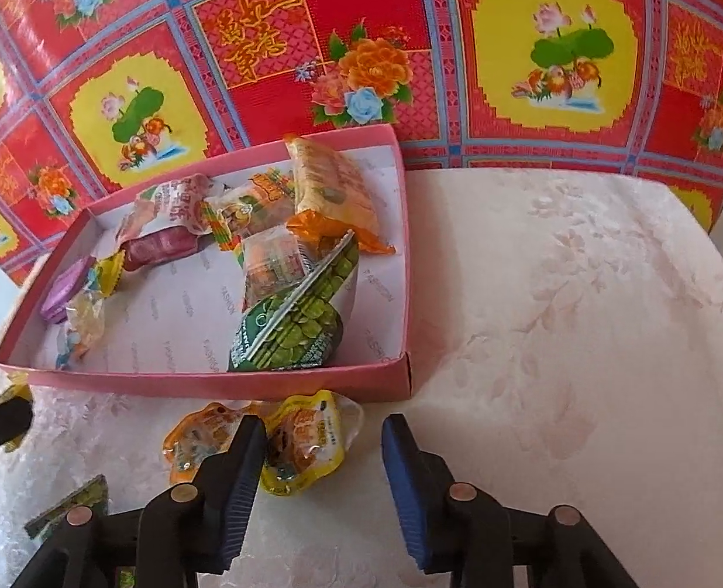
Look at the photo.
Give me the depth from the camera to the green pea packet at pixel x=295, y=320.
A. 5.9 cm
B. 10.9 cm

B. 10.9 cm

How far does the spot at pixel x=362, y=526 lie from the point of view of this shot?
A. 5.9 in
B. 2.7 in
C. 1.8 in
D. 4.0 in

D. 4.0 in

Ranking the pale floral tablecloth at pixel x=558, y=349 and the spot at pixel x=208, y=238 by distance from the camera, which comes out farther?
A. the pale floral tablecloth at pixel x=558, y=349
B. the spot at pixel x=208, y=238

B. the spot at pixel x=208, y=238

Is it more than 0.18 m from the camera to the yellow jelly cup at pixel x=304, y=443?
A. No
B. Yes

A. No

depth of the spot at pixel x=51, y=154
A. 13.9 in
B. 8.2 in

B. 8.2 in

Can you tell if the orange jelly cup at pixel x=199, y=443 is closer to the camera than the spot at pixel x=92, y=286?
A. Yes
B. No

A. Yes

